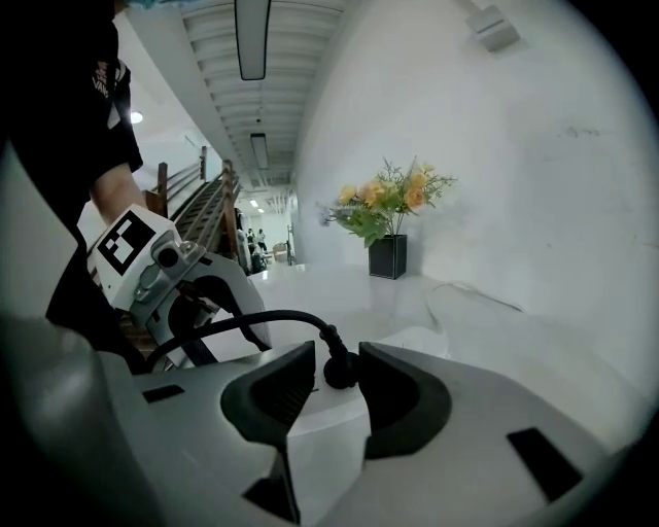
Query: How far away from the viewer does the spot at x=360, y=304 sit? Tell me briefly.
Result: Estimated at 0.33 m.
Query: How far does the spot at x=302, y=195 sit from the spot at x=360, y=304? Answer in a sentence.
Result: That's roughly 2.13 m.
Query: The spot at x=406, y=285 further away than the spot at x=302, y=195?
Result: Nope.
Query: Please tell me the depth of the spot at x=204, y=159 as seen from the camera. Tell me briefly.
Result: Around 2.13 m.
